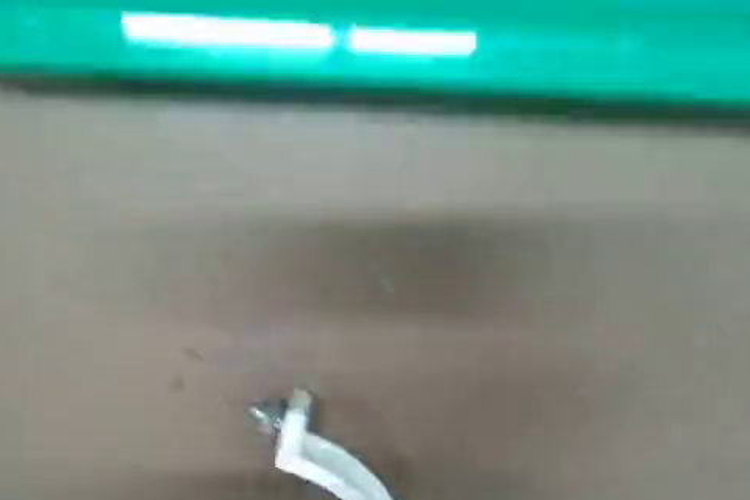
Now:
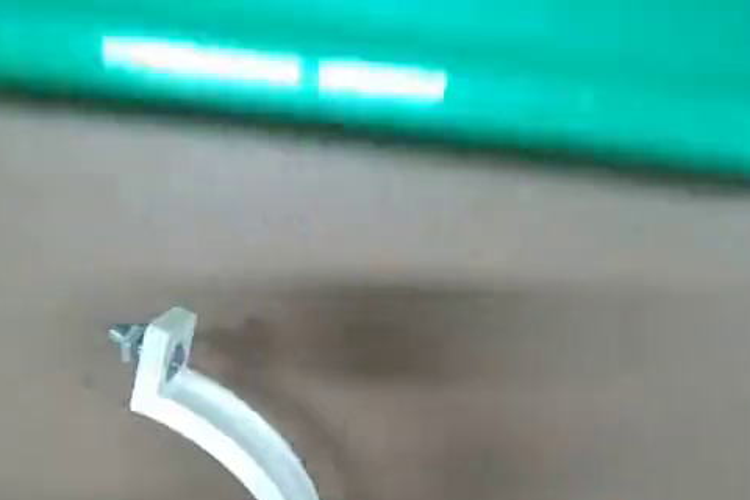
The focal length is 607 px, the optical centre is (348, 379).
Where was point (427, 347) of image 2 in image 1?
[508, 307]
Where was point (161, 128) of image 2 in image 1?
[243, 109]
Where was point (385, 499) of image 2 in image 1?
[469, 454]
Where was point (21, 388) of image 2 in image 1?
[121, 368]
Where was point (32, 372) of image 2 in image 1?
[130, 352]
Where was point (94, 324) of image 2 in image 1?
[187, 303]
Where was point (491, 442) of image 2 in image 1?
[572, 396]
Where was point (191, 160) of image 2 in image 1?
[273, 138]
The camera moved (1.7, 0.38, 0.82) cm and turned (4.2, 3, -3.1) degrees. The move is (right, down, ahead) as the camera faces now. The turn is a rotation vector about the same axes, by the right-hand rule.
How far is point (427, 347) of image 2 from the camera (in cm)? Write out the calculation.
Same point in image 1: (508, 307)
Lens distortion: small
With the camera's turn undone = (508, 307) rotated by (-4.2, -3, 3.1) degrees = (476, 360)
Shift in x = 476 − 427 = 49 px
Pixels from centre = 476 − 348 = 128 px
Depth = (focal length × move right − pixels from centre × move ahead) / shift = (607 × 1.7 − 128 × 0.82) / 49 = (1031.9 − 104.96) / 49 = 926.94 / 49 = 18.9 cm
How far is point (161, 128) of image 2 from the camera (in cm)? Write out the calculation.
Same point in image 1: (243, 109)
Lens distortion: small
With the camera's turn undone = (243, 109) rotated by (-4.2, -3, 3.1) degrees = (227, 152)
Shift in x = 227 − 161 = 66 px
Pixels from centre = 227 − 348 = -121 px
Depth = (focal length × move right − pixels from centre × move ahead) / shift = (607 × 1.7 − (-121) × 0.82) / 66 = (1031.9 − (-99.22)) / 66 = 1131.12 / 66 = 17.1 cm
